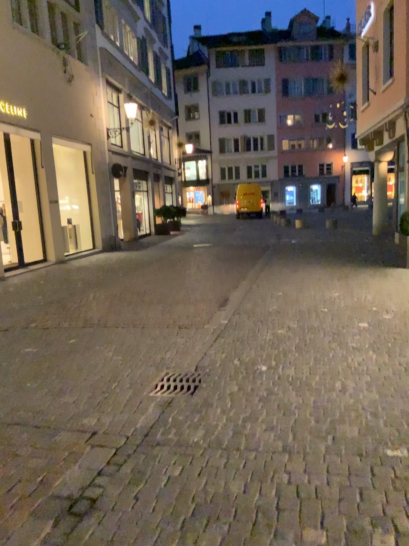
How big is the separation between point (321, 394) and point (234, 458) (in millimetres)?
977

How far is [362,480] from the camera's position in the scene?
217 cm

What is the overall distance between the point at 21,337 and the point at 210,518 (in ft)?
12.0

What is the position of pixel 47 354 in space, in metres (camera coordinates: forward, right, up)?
(4.39, -1.53, -0.85)

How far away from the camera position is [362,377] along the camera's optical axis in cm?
339

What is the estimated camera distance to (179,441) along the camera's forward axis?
2.67 metres

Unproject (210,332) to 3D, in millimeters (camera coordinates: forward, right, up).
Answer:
(4910, 79, -714)

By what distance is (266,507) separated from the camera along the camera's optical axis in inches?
79.8

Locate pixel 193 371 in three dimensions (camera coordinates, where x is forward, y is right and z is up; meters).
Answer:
(3.82, -0.08, -0.88)

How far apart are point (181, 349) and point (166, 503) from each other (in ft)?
7.66

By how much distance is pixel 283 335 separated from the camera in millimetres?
4625

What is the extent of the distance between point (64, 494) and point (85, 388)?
52.9 inches

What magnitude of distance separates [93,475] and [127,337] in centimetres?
253

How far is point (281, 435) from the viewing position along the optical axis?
2641mm

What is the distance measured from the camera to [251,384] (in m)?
3.45

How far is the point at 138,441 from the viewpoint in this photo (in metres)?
2.70

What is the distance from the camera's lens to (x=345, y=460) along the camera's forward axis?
7.64ft
